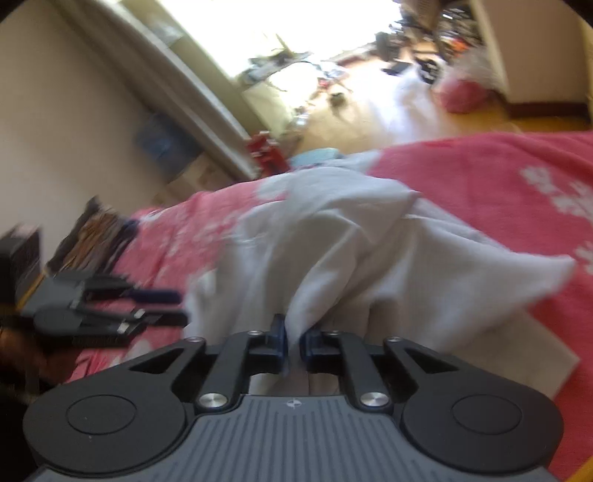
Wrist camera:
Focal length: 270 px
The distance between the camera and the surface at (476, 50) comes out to 32.3 in.
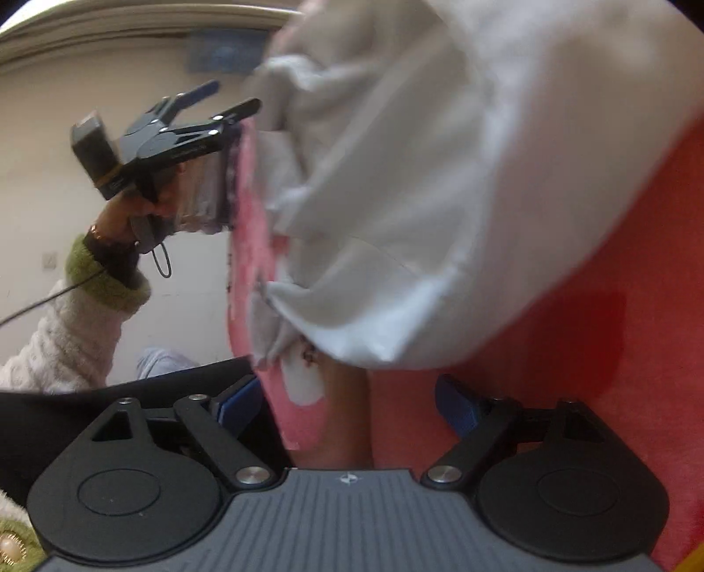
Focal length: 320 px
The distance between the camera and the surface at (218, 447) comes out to 2.6 in.
